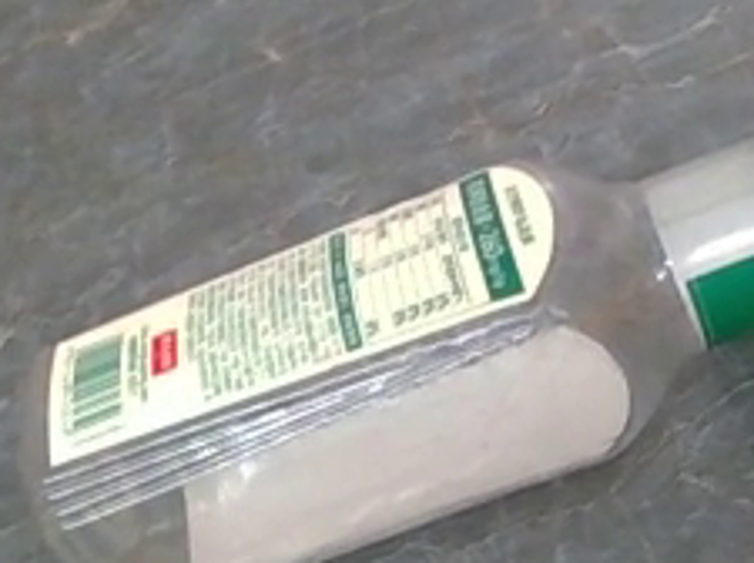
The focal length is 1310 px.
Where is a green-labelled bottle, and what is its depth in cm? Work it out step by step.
Position in the image: (346, 377)
Edge pixels: (432, 193), (537, 483)
Apparent size = √((537 − 432)² + (483 − 193)²) = 308 px
Actual size ≈ 6.8 cm
Distance = focal length × actual size ÷ apparent size = 1310 × 6.8 ÷ 308 = 28.9 cm
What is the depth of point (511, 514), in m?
0.308
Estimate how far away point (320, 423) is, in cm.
27.2
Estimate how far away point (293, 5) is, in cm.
48.3
